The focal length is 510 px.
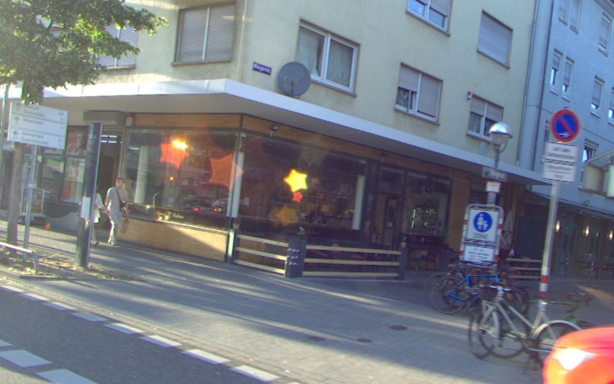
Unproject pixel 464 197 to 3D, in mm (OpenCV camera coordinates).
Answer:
(5937, 182, 18762)

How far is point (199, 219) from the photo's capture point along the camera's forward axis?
45.5 ft

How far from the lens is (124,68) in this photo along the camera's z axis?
649 inches

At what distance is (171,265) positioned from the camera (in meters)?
12.2

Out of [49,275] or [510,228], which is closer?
[49,275]

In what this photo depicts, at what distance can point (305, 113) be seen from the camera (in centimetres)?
1212

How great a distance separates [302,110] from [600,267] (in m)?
19.2

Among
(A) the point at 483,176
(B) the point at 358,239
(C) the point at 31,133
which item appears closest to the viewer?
(C) the point at 31,133

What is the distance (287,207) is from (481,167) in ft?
24.4

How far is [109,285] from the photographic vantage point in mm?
9458

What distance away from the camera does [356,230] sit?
15738 mm

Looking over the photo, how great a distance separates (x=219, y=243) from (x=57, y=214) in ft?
25.4

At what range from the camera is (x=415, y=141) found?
14.4 metres

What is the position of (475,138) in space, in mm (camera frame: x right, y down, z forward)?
(6408, -1966, 19025)

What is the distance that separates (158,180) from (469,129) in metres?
11.2

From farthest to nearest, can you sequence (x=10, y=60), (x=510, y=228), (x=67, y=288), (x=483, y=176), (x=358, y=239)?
(x=483, y=176)
(x=510, y=228)
(x=358, y=239)
(x=10, y=60)
(x=67, y=288)

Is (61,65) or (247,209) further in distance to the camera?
(247,209)

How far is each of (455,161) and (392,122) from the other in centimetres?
242

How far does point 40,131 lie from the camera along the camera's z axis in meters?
10.8

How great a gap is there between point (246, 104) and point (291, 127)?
2.38 meters

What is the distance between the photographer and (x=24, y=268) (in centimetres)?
1027

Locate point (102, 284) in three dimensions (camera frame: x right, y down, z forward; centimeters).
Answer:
(-355, 158, 946)

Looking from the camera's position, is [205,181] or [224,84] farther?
[205,181]
